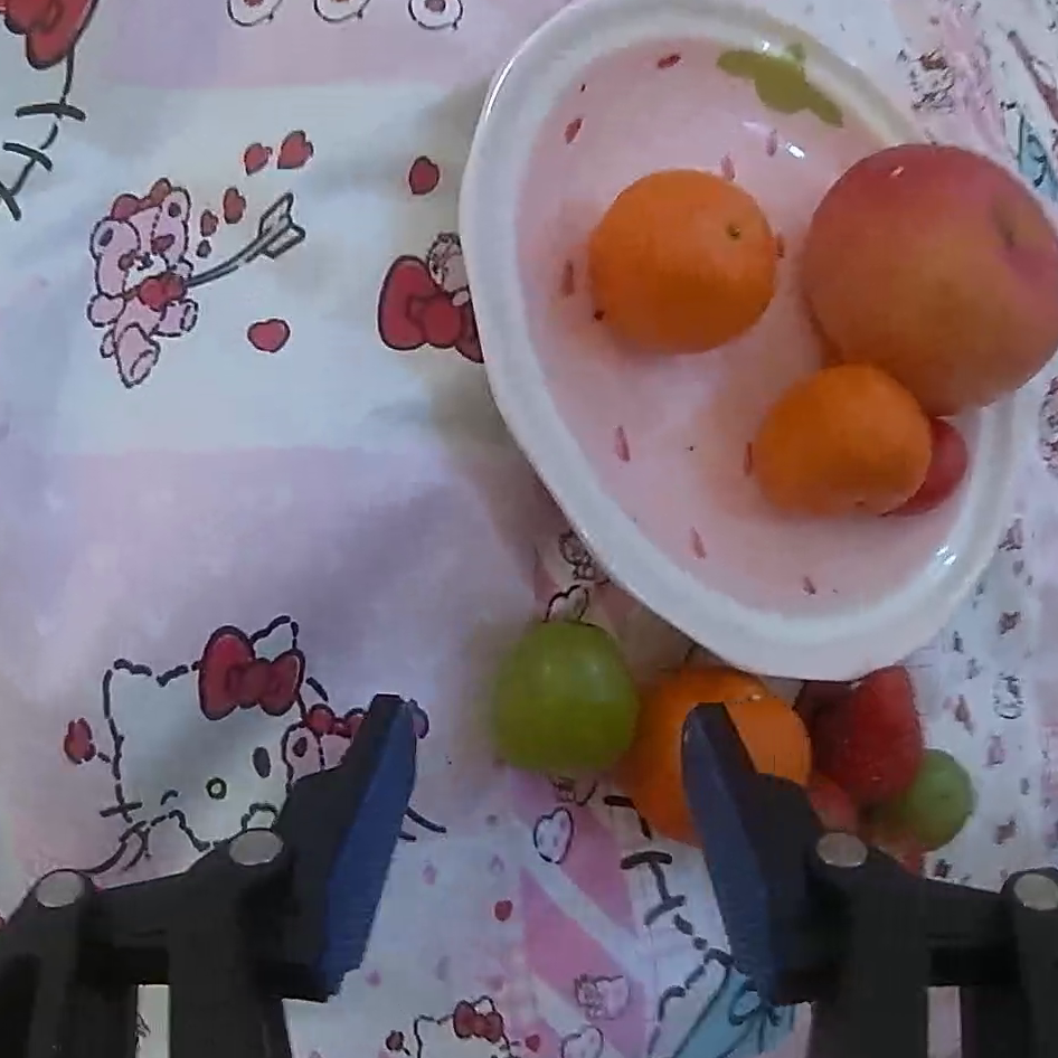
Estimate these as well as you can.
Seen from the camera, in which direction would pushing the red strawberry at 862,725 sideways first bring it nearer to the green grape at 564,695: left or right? left
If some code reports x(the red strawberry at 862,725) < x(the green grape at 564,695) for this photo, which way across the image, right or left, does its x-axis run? left
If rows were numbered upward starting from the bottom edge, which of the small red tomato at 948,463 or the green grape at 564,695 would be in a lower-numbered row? the green grape
